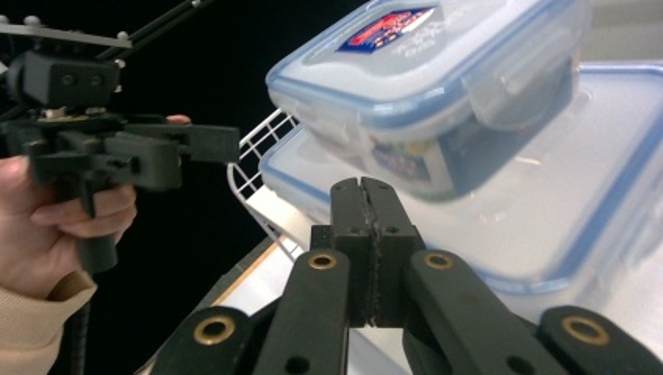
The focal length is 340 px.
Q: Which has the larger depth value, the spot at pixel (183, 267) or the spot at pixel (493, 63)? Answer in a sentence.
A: The farther one is the spot at pixel (183, 267).
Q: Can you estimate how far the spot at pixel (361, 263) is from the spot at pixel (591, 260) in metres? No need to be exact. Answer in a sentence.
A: They're about 0.07 m apart.
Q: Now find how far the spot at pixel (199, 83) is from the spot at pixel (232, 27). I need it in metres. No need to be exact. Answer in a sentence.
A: I get 0.21 m.
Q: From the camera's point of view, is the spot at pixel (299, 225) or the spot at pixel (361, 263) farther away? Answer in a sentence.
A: The spot at pixel (299, 225) is deeper.
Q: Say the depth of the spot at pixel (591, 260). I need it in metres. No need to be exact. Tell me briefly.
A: About 0.10 m from the camera.
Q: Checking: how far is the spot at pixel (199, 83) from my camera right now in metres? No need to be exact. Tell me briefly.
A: Close to 1.08 m.
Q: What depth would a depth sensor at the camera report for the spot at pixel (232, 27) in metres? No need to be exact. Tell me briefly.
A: 1.08 m.
